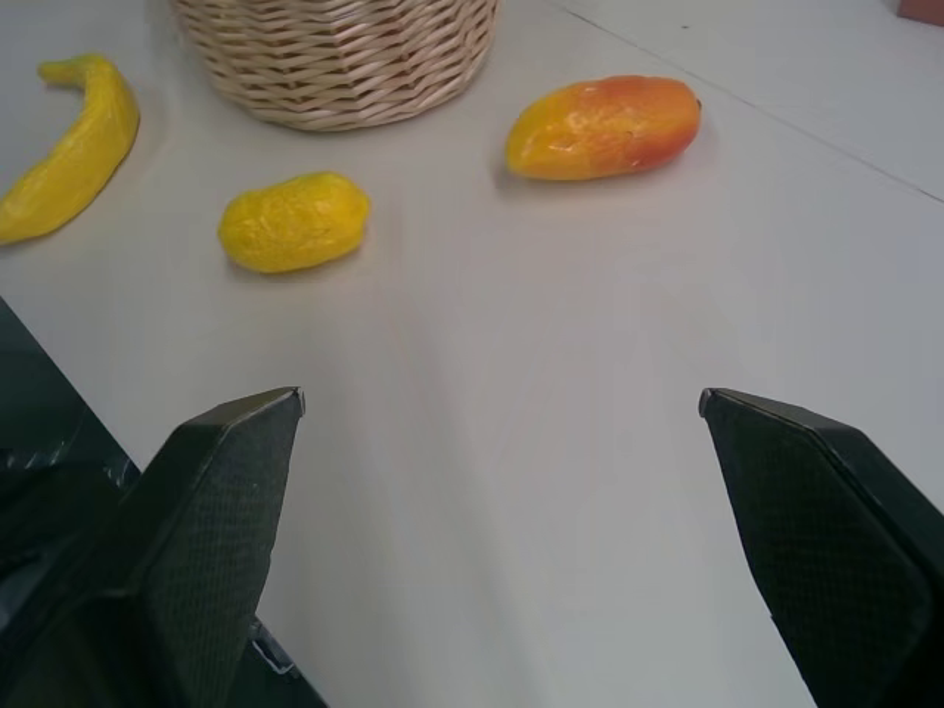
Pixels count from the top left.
Query: Let's figure out how wide the lemon at (x=292, y=223) is. Answer in inches.
Result: 1.7 inches.
Query: how long is the lemon at (x=292, y=223)
Answer in inches.
Result: 2.9 inches.
Query: What distance separates the lemon at (x=292, y=223) from the camera (inches)?
Result: 11.1 inches.
Query: What's the straight distance from the mango at (x=602, y=127) over to the lemon at (x=292, y=223) (inches)?
Result: 6.5 inches.
